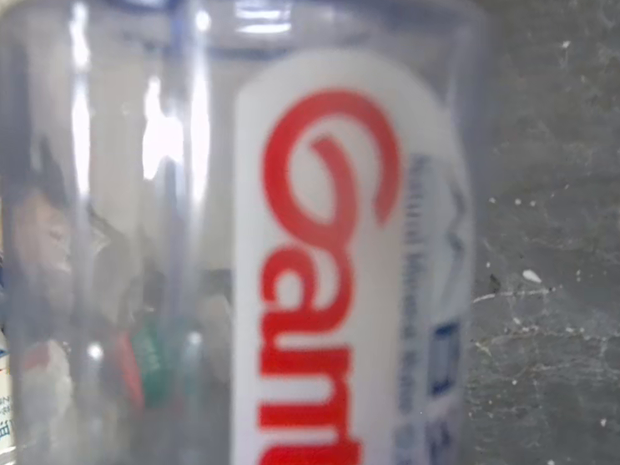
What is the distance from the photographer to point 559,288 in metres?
0.311

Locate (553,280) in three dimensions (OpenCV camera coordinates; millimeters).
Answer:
(124, 24, 315)

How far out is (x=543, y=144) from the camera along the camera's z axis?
14.40 inches

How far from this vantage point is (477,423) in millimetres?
275

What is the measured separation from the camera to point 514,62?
0.407 meters

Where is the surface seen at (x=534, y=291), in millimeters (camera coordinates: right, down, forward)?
(113, 30, 311)

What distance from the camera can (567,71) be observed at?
0.398 metres

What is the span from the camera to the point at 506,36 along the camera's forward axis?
42.4cm

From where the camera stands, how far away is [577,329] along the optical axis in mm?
298

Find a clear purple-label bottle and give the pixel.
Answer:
(224,275)

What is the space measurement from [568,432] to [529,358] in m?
0.035

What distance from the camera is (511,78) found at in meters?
0.400
